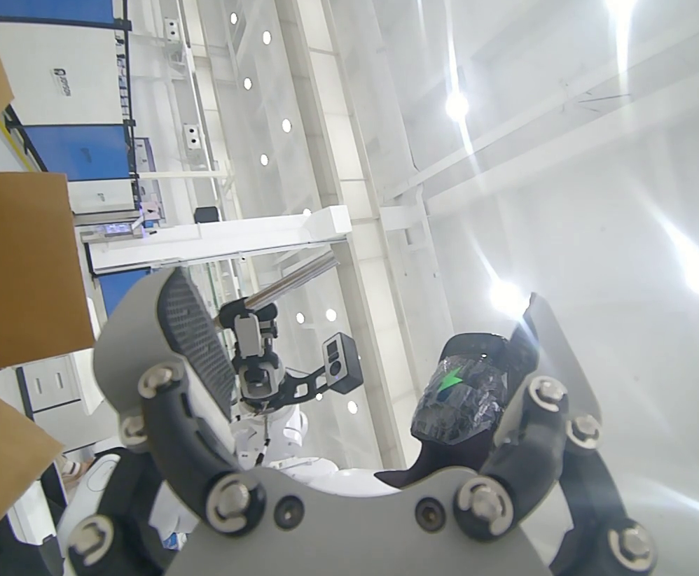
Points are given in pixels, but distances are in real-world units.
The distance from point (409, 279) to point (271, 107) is 3.88 m.
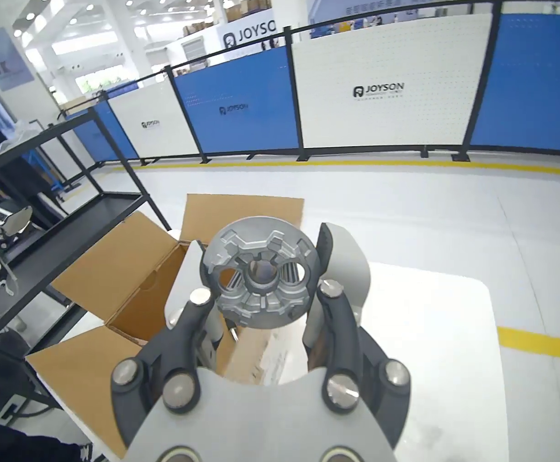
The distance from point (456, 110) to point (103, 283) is 2.51 m.
